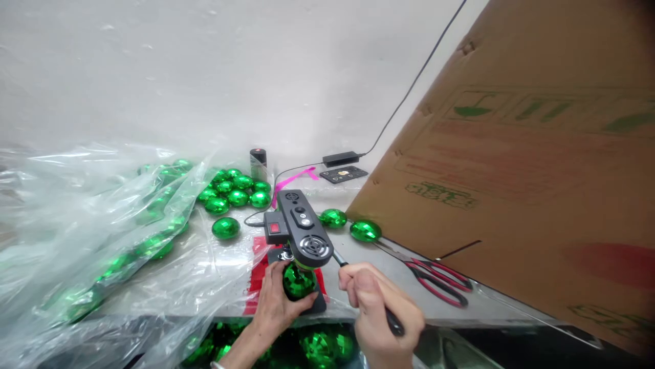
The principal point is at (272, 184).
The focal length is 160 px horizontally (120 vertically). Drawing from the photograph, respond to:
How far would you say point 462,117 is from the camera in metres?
0.25

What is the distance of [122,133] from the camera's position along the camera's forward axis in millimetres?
610

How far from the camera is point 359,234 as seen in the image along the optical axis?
432 millimetres

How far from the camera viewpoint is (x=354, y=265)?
17.2 centimetres

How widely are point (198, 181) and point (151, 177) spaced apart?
0.17 metres

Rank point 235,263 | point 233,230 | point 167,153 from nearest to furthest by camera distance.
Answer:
point 235,263, point 233,230, point 167,153

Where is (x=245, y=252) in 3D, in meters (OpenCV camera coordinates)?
(-0.069, 0.232, 0.410)

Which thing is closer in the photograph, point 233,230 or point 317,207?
point 233,230

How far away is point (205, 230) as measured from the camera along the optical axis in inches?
18.86

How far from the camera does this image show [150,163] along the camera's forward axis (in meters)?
0.57

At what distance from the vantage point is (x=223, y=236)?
16.41 inches

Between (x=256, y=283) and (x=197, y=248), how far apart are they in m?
0.19

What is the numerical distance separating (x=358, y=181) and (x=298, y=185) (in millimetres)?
203

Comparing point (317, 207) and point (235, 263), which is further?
point (317, 207)

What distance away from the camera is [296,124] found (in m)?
0.62

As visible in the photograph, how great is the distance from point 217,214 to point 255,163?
257 mm

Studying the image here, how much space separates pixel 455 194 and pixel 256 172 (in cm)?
52.8

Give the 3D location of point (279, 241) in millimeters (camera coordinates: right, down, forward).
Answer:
(9, 109, 233)

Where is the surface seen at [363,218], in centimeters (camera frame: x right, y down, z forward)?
(26.5, 13.1, 46.7)

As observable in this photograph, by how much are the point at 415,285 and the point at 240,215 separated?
1.607 ft

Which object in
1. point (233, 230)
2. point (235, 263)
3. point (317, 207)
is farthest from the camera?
point (317, 207)

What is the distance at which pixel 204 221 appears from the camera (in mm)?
512
